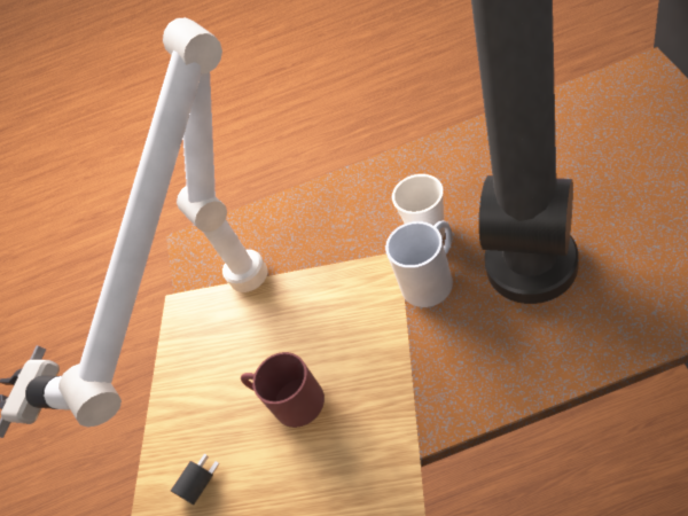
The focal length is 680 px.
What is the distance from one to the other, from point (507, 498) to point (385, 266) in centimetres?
83.8

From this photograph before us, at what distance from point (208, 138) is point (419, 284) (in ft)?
1.201

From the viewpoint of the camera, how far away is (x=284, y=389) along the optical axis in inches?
40.70

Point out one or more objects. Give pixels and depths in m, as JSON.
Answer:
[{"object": "mug", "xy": [284, 383], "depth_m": 1.034}, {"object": "cup", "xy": [420, 198], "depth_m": 1.117}, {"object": "plug", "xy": [194, 481], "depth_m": 0.954}]

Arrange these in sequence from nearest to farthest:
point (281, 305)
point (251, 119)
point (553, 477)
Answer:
point (281, 305), point (553, 477), point (251, 119)

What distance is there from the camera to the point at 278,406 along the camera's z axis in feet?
3.076

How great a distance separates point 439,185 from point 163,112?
1.395 ft

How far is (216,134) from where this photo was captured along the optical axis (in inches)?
108.96

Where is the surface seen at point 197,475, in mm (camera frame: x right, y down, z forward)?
(-201, 301, 957)

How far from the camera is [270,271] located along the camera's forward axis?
3.890 ft

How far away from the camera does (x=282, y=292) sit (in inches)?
45.23

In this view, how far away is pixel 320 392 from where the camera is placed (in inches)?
39.15

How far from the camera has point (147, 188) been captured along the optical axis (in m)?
0.855

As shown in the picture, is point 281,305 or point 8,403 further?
point 281,305

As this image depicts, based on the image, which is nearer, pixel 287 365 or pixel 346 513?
pixel 346 513

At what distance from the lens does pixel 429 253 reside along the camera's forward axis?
1074mm

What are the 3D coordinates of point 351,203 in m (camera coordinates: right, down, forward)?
(0.014, -0.098, 1.227)

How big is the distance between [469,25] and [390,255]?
2030mm
